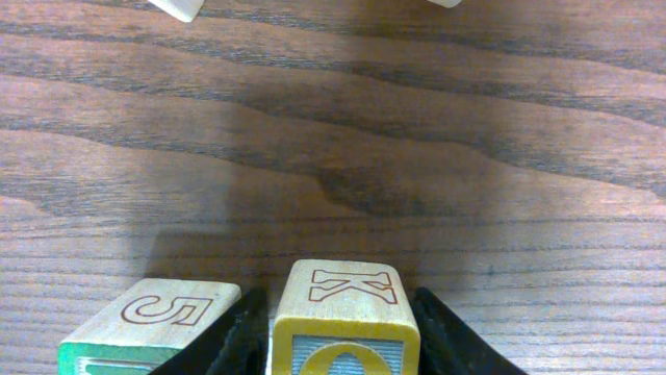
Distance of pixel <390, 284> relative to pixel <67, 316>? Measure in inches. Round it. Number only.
4
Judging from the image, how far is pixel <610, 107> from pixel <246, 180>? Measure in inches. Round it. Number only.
4
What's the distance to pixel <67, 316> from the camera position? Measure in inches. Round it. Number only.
4
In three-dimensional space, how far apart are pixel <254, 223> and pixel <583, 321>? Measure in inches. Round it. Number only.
4
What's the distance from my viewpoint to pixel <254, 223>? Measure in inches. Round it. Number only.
4
